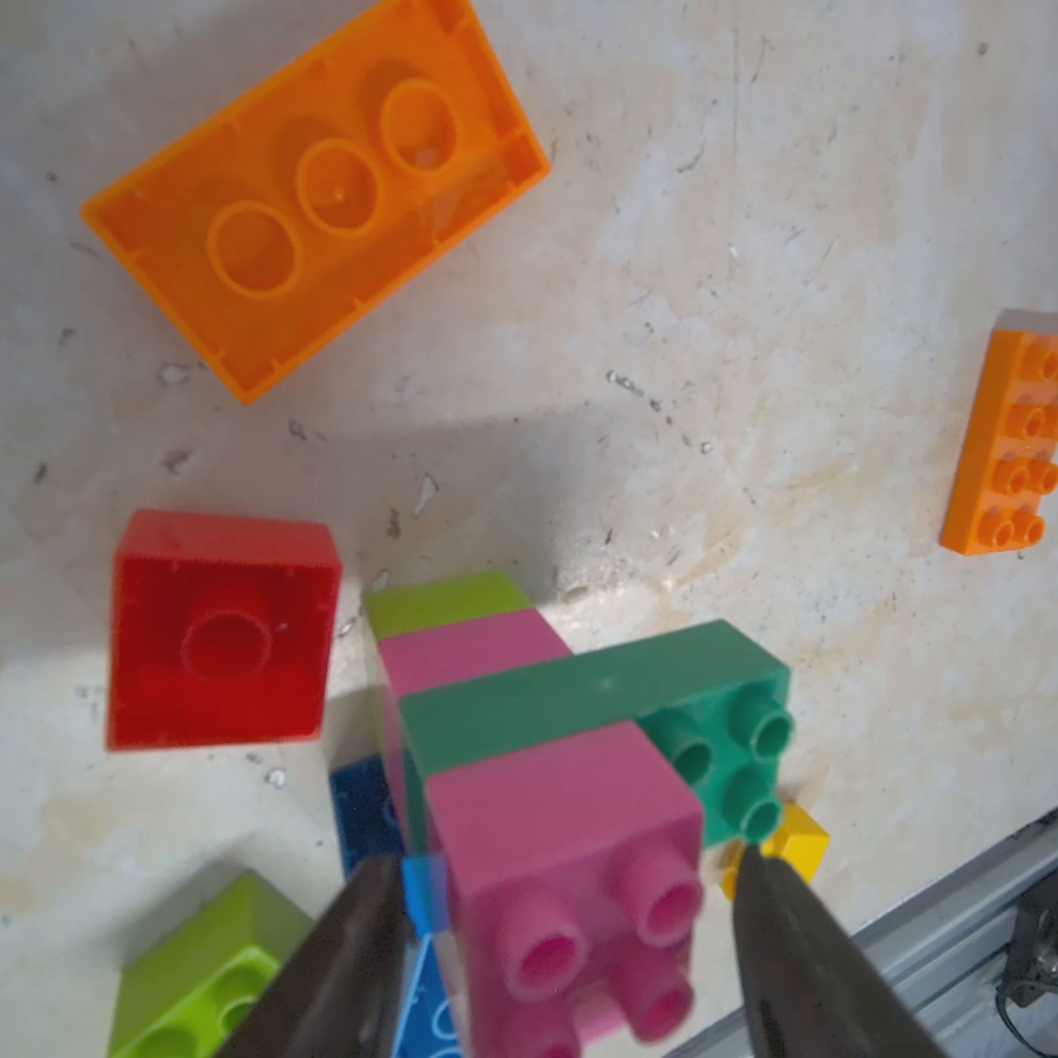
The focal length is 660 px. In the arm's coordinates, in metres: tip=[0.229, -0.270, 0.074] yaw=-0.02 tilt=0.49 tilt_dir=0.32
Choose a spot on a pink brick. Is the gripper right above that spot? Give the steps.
Pink brick: pixel (559, 830)
Where the gripper would land: (557, 878)
Gap right in the image ≈ -0.005 m
Gap up in the image ≈ 0.020 m
Image right, in the arm's axes = (cos(yaw), sin(yaw)) = (cos(-0.02), sin(-0.02)) = (1.000, -0.020)
Image up, in the arm's axes = (-sin(yaw), cos(yaw)) = (0.020, 1.000)
Move = gap right × image right + gap up × image up = -0.005 × (1.000, -0.020) + 0.020 × (0.020, 1.000) = (-0.005, 0.020) m
Goal = tip + move = (0.229, -0.270) + (-0.005, 0.020) = (0.224, -0.250) m
Length of the move = √((-0.005)² + 0.020²) = 0.021 m
Lined up (within 0.02 m)? 0.021 ≥ 0.02, so no
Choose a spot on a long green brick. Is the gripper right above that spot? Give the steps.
Long green brick: pixel (611, 698)
Where the gripper would land: (557, 878)
Gap right in the image ≈ 0.014 m
Gap up in the image ≈ 0.019 m
Image right, in the arm's axes = (cos(yaw), sin(yaw)) = (cos(-0.02), sin(-0.02)) = (1.000, -0.020)
Image up, in the arm's axes = (-sin(yaw), cos(yaw)) = (0.020, 1.000)
Move = gap right × image right + gap up × image up = 0.014 × (1.000, -0.020) + 0.019 × (0.020, 1.000) = (0.014, 0.019) m
Goal = tip + move = (0.229, -0.270) + (0.014, 0.019) = (0.243, -0.251) m
Length of the move = √(0.014² + 0.019²) = 0.024 m
Lined up (within 0.02 m)? 0.024 ≥ 0.02, so no
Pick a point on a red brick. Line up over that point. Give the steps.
Red brick: pixel (223, 630)
Where the gripper would land: (557, 878)
Gap right in the image ≈ -0.039 m
Gap up in the image ≈ 0.027 m
Image right, in the arm's axes = (cos(yaw), sin(yaw)) = (cos(-0.02), sin(-0.02)) = (1.000, -0.020)
Image up, in the arm's axes = (-sin(yaw), cos(yaw)) = (0.020, 1.000)
Move = gap right × image right + gap up × image up = -0.039 × (1.000, -0.020) + 0.027 × (0.020, 1.000) = (-0.038, 0.028) m
Goal = tip + move = (0.229, -0.270) + (-0.038, 0.028) = (0.191, -0.242) m
Length of the move = √((-0.038)² + 0.028²) = 0.047 m
Lined up to begin with (within 0.02 m)? 0.047 ≥ 0.02, so no
